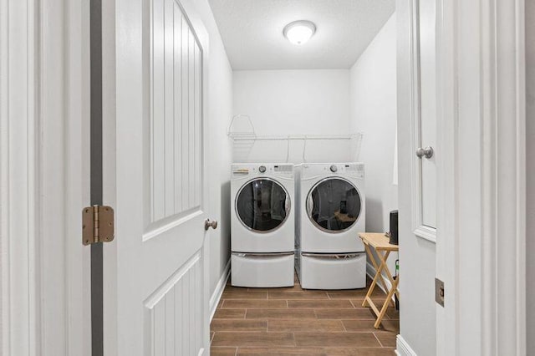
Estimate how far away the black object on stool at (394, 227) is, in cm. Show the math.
Edge pixels: (393, 210), (393, 244)
Actual size across the line of sight ≈ 25.2 cm
Apparent size = 244 - 210 = 34 px
Focal length ≈ 300 px
Distance = focal length × actual size / apparent size = 300 × 25.2 / 34 = 222.4 cm
